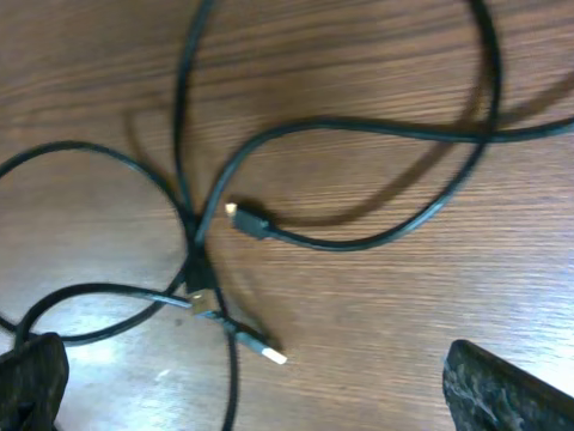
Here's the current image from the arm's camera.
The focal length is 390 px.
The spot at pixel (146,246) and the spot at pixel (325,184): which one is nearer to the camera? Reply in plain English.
The spot at pixel (146,246) and the spot at pixel (325,184) differ in depth, and the closer of them is the spot at pixel (325,184).
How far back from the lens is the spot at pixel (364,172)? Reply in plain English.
The estimated depth of the spot at pixel (364,172) from the camera is 205 millimetres.
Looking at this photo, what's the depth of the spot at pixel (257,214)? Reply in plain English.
In camera coordinates, the spot at pixel (257,214) has a depth of 215 millimetres.
